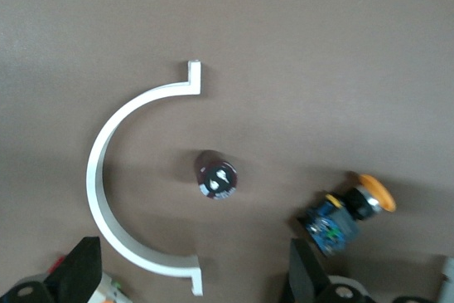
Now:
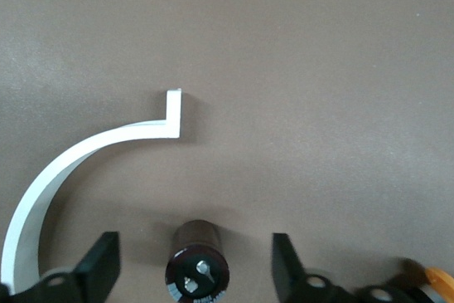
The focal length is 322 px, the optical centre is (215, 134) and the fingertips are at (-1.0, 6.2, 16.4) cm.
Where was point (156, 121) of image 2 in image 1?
[182, 83]
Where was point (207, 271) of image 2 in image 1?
[223, 176]
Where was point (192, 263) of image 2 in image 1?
[215, 171]
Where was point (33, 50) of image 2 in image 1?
[88, 33]
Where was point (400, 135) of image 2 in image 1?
[347, 88]
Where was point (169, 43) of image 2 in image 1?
[186, 26]
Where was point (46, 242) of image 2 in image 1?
[107, 171]
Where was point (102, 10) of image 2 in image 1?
[136, 2]
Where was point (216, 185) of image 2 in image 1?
[222, 126]
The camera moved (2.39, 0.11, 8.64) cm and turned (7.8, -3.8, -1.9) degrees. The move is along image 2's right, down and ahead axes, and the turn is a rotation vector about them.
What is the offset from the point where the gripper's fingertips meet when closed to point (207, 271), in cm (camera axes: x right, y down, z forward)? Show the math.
Match in image 1: (223, 176)
Lens distortion: small
Without the rotation = (223, 176) rotated by (-7.8, 3.8, 1.9) degrees = (243, 223)
Shift in y = 223 - 271 = -48 px
Pixels from centre = 223 - 134 = 89 px
Depth = (focal length × move down - pixels from centre × move ahead) / shift = (322 × 0.11 - 89 × 8.64) / (-48) = (35.42 - 768.96) / (-48) = -733.54 / (-48) = 15.3 cm
Right of the camera = (x - centre x) × depth / focal length = (207 - 215) × 15.3 / 322 = -0.4 cm
Down from the camera = (y - centre y) × depth / focal length = (271 - 134) × 15.3 / 322 = 6.5 cm
Offset = (right, down, depth) - fingertips = (-0.4, 6.5, 15.3) - (-1.0, 6.2, 16.4) = (0.6, 0.3, -1.1) cm
Would closing now pinch that exact spot? yes
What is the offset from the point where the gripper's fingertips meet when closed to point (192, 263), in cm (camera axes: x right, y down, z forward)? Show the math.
Match in image 1: (215, 171)
Lens distortion: small
Without the rotation = (215, 171) rotated by (-7.8, 3.8, 1.9) degrees = (235, 217)
Shift in y = 217 - 263 = -46 px
Pixels from centre = 217 - 134 = 83 px
Depth = (focal length × move down - pixels from centre × move ahead) / shift = (322 × 0.11 - 83 × 8.64) / (-46) = (35.42 - 717.12) / (-46) = -681.7 / (-46) = 14.8 cm
Right of the camera = (x - centre x) × depth / focal length = (192 - 215) × 14.8 / 322 = -1.1 cm
Down from the camera = (y - centre y) × depth / focal length = (263 - 134) × 14.8 / 322 = 5.9 cm
Offset = (right, down, depth) - fingertips = (-1.1, 5.9, 14.8) - (-1.0, 6.2, 16.4) = (-0.1, -0.3, -1.6) cm
Would closing now pinch that exact spot? yes
